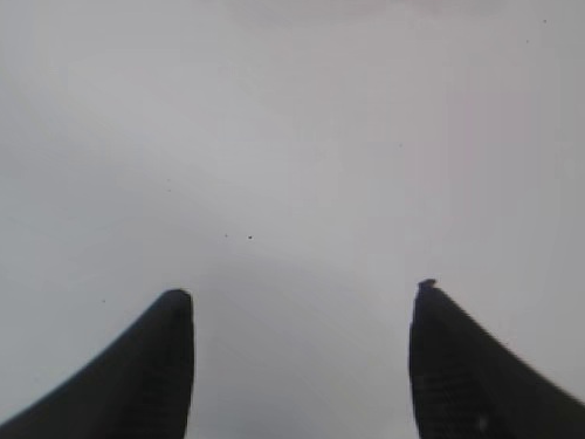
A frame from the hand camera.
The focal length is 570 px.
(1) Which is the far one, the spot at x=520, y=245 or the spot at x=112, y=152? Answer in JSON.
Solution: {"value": "spot at x=520, y=245"}
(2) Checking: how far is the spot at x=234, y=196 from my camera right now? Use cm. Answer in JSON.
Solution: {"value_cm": 29.9}
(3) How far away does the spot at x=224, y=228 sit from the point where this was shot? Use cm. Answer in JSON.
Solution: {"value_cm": 30.0}
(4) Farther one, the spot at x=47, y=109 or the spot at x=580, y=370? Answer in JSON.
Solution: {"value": "spot at x=580, y=370"}
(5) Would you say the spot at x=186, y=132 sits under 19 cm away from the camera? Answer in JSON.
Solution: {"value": false}
